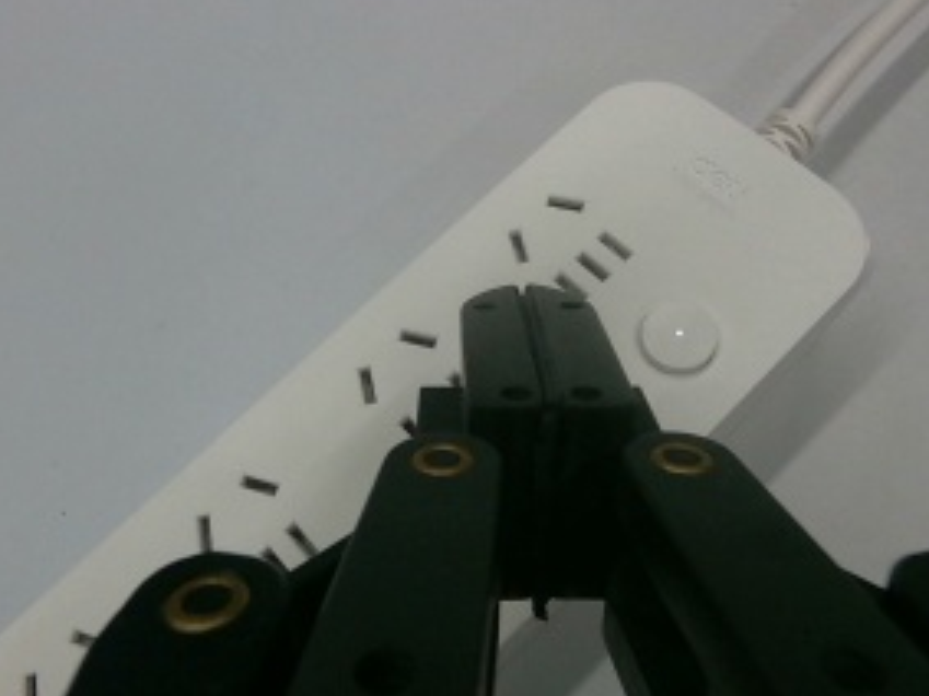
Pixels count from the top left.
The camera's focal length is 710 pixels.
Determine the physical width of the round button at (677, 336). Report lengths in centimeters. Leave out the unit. 1.5
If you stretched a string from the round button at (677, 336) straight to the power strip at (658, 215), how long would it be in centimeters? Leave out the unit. 2.7
